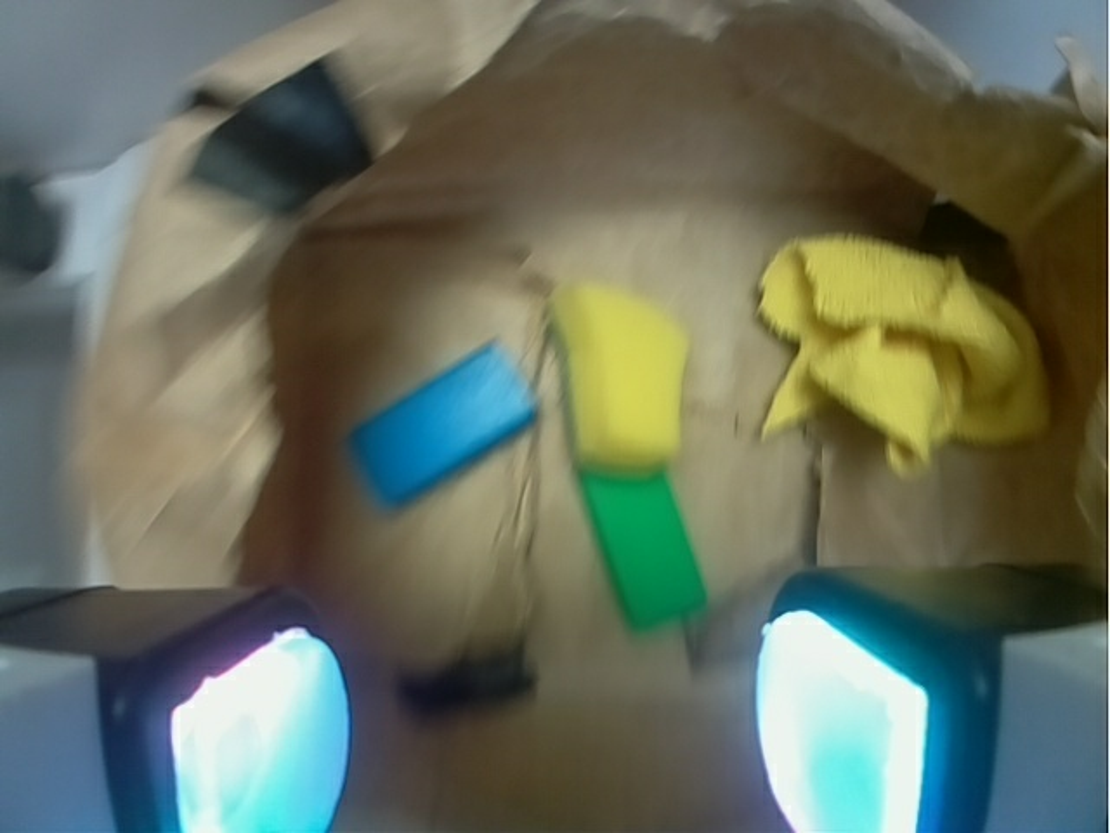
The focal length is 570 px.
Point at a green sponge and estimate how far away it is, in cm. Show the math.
Location: (633, 511)
Edge pixels: (604, 553), (684, 526)
Apparent size = √((684 - 604)² + (553 - 526)²) = 84 px
Physical size ≈ 2.9 cm
Distance from the camera = focal length · physical size / apparent size = 570 · 2.9 / 84 = 19.7 cm
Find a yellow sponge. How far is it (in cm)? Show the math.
Location: (626, 347)
Edge pixels: (619, 290), (619, 471)
Apparent size = 471 - 290 = 181 px
Physical size ≈ 5.7 cm
Distance from the camera = focal length · physical size / apparent size = 570 · 5.7 / 181 = 18.0 cm
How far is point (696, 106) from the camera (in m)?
0.17
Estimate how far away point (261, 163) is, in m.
0.11
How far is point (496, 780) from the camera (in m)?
0.20
